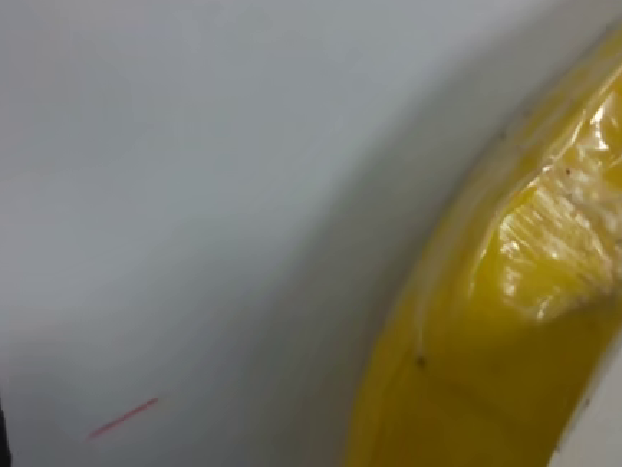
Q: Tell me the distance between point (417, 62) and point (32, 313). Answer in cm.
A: 8.2 centimetres
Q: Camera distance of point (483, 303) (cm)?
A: 13.2 centimetres
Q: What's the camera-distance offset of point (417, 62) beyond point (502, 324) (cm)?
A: 2.3 centimetres
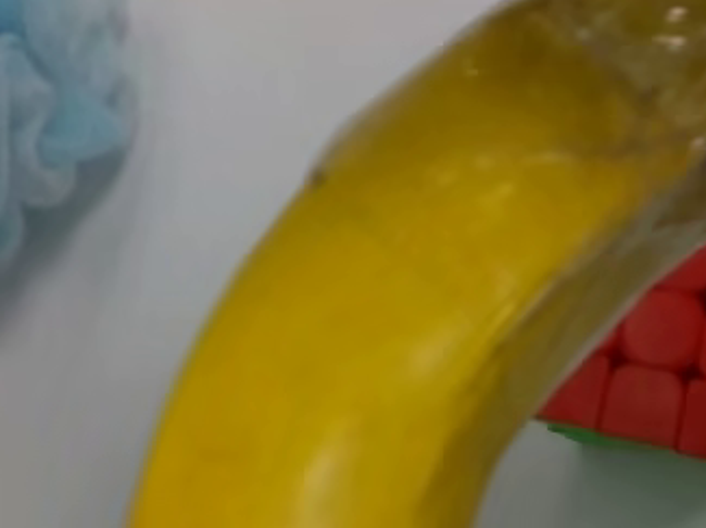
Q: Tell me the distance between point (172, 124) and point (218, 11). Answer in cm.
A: 3.8 centimetres
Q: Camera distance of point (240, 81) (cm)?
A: 41.7 centimetres
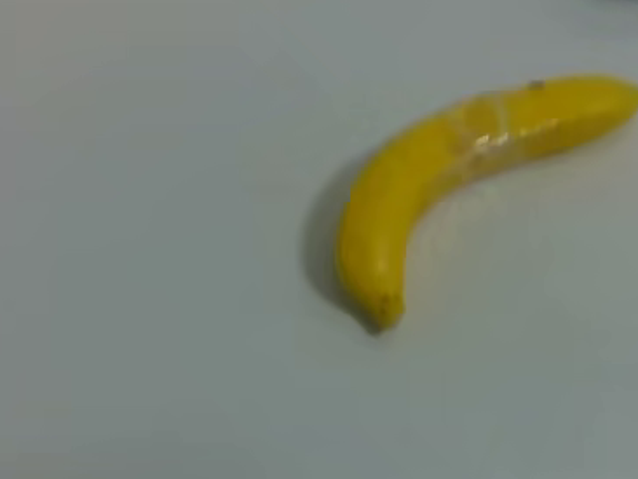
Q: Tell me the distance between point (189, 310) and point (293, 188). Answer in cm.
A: 8.1 centimetres
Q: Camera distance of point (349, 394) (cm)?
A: 43.7 centimetres
